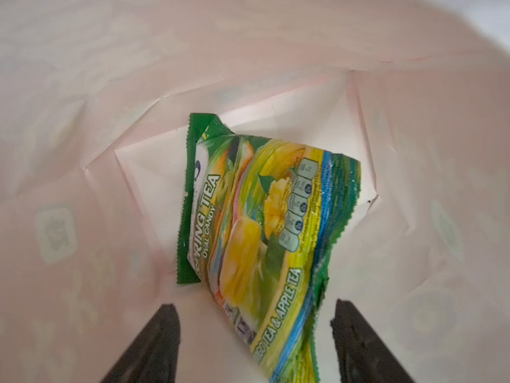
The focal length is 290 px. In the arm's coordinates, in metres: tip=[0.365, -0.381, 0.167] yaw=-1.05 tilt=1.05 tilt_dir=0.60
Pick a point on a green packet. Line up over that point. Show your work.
Green packet: pixel (270, 200)
Where the gripper would land: (286, 337)
Error right in the image ~ 0.000 m
Error up in the image ~ 0.054 m
Image right, in the arm's axes = (cos(yaw), sin(yaw)) = (cos(-1.05), sin(-1.05)) = (0.498, -0.867)
Image up, in the arm's axes = (-sin(yaw), cos(yaw)) = (0.867, 0.498)
Move = error right * image right + error up * image up = 0.000 * (0.498, -0.867) + 0.054 * (0.867, 0.498) = (0.047, 0.027) m
Target = tip + move = (0.365, -0.381) + (0.047, 0.027) = (0.412, -0.354) m
Distance to move = sqrt(0.047**2 + 0.027**2) = 0.054 m
Lined up already (within 0.02 m)? 0.054 >= 0.02, so no
